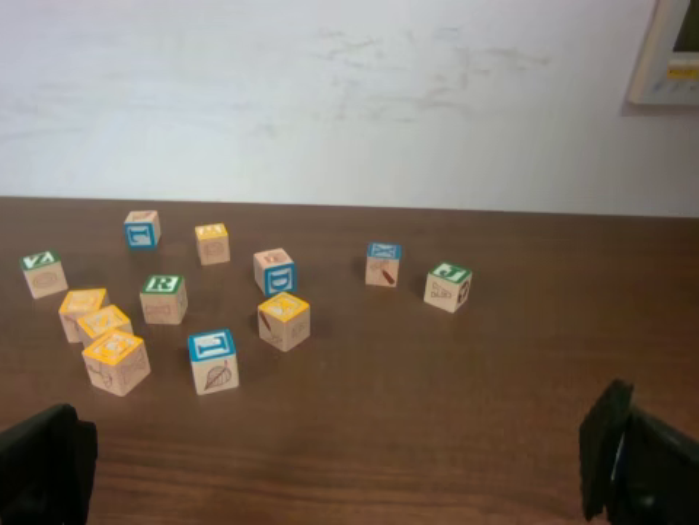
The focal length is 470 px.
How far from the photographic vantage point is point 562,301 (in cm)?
45.4

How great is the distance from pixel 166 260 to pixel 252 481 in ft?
0.935

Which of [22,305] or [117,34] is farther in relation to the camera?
[117,34]

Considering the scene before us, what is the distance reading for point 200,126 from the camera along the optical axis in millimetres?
571

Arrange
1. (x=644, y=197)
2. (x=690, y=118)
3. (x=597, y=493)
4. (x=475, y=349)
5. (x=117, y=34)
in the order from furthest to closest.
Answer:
(x=644, y=197) → (x=690, y=118) → (x=117, y=34) → (x=475, y=349) → (x=597, y=493)

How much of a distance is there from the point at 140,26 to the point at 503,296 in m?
0.485

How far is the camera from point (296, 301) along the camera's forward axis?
0.375 meters

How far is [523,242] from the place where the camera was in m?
0.554

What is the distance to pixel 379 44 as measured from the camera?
0.528 meters

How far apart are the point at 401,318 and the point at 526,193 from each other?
0.308 metres

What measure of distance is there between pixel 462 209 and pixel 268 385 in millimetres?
393

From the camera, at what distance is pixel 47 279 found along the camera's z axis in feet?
1.351

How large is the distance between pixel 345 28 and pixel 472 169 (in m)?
0.229

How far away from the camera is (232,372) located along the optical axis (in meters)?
0.327

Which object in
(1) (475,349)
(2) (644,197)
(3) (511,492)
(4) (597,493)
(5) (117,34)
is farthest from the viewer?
(2) (644,197)

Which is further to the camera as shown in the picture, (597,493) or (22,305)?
(22,305)

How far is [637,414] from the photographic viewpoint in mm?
86

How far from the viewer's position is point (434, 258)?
51.2cm

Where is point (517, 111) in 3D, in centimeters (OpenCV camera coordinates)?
(19.6, -17.7, 56.8)

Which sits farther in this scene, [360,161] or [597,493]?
[360,161]

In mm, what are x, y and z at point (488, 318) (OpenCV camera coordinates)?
(120, 49, 422)

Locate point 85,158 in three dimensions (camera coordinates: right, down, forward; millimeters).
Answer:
(-344, -136, 587)

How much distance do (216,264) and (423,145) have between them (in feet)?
0.955
